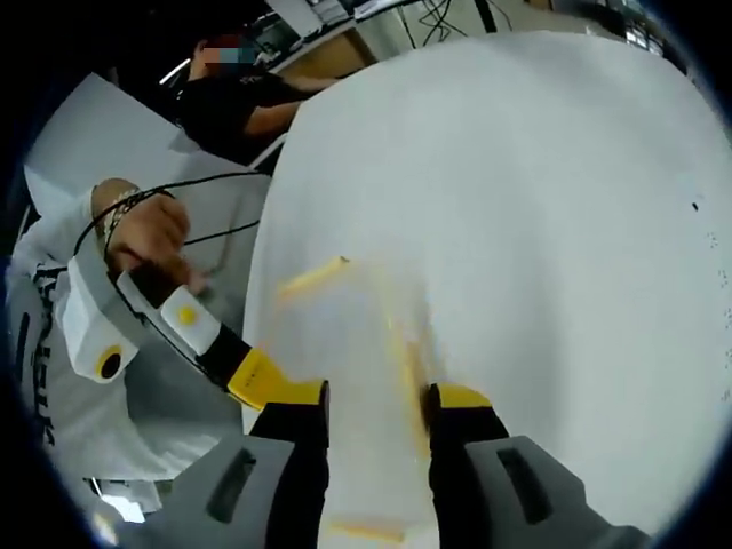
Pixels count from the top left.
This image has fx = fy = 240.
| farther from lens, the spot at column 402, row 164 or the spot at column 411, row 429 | the spot at column 402, row 164 |
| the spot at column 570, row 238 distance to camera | 14.4 cm |
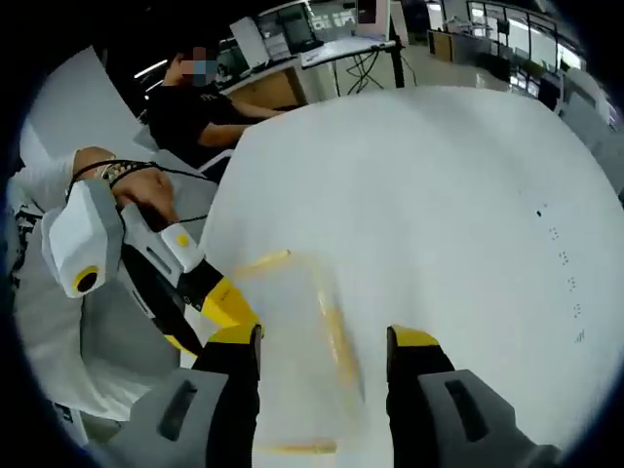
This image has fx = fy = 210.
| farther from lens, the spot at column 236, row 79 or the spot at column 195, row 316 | the spot at column 236, row 79 |
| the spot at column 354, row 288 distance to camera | 22.6 cm |
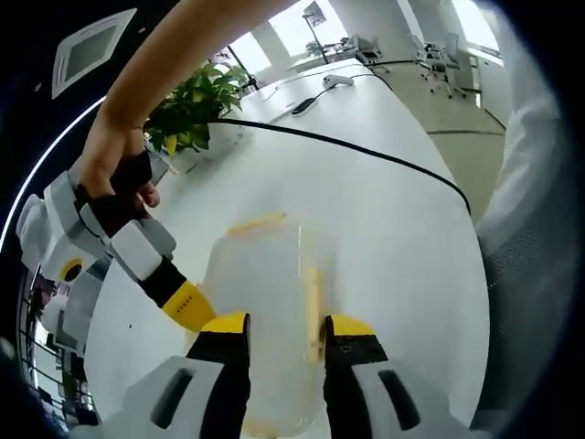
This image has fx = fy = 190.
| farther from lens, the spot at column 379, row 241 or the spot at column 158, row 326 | the spot at column 158, row 326 |
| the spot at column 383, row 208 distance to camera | 21.2 cm |
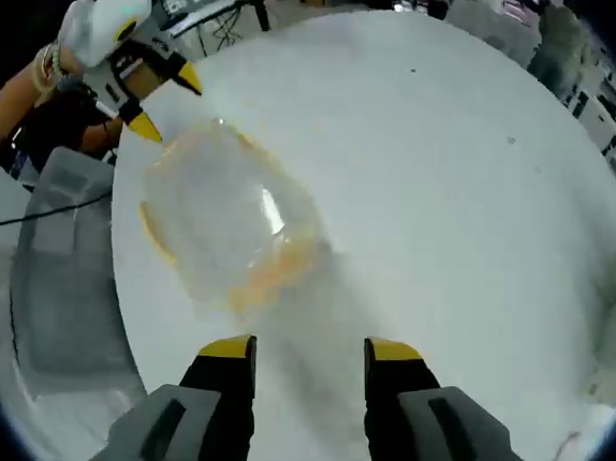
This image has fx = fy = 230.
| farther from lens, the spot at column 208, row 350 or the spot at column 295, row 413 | the spot at column 295, row 413 |
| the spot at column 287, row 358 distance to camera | 17.5 cm |
